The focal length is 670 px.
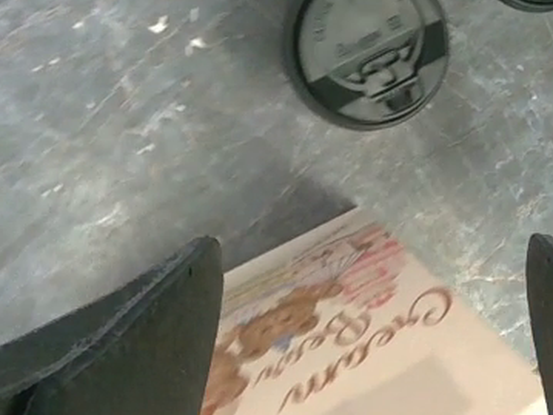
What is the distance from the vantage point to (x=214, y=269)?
0.472ft

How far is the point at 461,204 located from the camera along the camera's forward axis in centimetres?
46.7

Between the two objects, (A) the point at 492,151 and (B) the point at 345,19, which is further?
(A) the point at 492,151

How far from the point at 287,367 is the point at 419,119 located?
223 millimetres

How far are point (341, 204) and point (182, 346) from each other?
1.123ft

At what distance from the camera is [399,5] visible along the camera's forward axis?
333mm

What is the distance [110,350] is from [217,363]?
246 mm

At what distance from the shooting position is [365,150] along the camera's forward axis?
17.79 inches

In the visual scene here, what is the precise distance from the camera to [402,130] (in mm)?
452

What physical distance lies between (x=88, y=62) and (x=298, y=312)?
20.5cm

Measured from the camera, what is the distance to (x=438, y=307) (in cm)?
28.1

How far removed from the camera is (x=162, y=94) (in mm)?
432

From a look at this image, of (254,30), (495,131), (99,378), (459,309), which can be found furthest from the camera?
(495,131)

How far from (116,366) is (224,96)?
1.162 ft

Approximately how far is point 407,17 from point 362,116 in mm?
56

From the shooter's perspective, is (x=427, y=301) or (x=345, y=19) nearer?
(x=427, y=301)

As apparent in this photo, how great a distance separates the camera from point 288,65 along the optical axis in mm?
344

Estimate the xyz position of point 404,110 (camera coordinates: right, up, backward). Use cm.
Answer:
(6.7, 5.1, -34.1)

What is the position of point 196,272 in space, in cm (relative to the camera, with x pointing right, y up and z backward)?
(-1.4, -1.2, -12.9)

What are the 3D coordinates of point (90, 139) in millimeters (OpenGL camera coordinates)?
(-114, 43, -435)

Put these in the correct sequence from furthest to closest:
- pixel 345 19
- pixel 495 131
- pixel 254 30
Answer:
pixel 495 131 > pixel 254 30 > pixel 345 19

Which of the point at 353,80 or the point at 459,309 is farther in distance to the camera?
the point at 353,80

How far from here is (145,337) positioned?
0.10 meters
